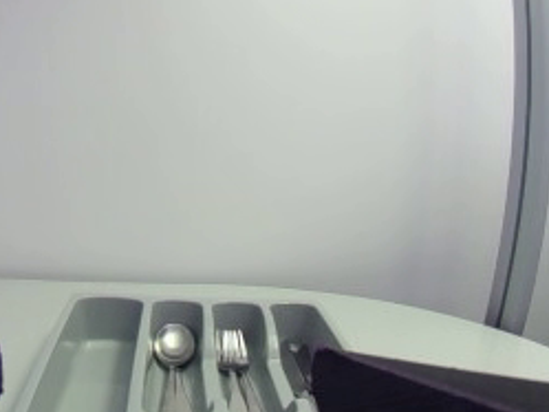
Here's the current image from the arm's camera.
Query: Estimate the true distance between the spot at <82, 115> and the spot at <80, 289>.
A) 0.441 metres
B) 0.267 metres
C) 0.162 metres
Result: B
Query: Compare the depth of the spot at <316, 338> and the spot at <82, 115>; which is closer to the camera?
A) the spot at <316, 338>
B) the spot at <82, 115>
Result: A
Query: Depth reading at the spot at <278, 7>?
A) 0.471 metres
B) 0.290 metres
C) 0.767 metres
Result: C
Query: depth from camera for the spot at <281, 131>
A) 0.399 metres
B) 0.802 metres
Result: B
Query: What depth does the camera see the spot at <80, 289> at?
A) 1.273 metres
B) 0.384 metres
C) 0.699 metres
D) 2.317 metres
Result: C
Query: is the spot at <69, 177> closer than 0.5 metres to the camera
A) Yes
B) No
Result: B
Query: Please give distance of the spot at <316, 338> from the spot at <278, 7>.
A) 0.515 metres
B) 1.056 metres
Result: A
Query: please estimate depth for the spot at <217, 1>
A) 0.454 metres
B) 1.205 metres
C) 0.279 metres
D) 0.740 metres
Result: D
